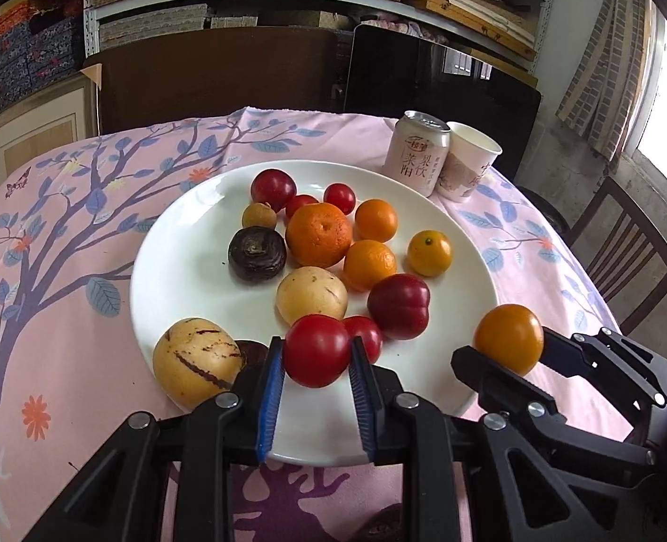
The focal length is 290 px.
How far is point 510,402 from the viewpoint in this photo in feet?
0.285

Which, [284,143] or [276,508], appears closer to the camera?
[276,508]

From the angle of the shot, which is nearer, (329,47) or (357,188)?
(357,188)

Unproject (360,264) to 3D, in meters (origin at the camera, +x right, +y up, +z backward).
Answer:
(0.017, 0.004, -0.190)

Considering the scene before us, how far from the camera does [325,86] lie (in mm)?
874

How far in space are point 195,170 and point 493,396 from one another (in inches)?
13.19

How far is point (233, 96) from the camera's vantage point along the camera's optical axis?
2.663 ft

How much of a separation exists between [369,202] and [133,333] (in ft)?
0.670

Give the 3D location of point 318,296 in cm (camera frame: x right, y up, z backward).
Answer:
(-0.8, -1.4, -16.2)

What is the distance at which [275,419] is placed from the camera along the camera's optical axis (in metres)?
0.091

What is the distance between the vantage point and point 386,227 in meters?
0.229

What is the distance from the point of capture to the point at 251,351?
0.142 metres

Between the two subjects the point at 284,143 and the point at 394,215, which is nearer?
the point at 394,215

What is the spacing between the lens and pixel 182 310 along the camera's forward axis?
169 mm

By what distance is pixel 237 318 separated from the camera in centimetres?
17.8

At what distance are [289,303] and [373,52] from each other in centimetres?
95.3

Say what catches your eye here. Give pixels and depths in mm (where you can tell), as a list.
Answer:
- chair (626, 266)
- pink cloth (60, 229)
- red tomato (316, 350): 110 mm
- paper cup (471, 160): 284 mm
- drink can (417, 153): 276 mm
- white plate (178, 266): 185 mm

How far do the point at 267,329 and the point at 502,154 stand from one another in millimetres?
1417
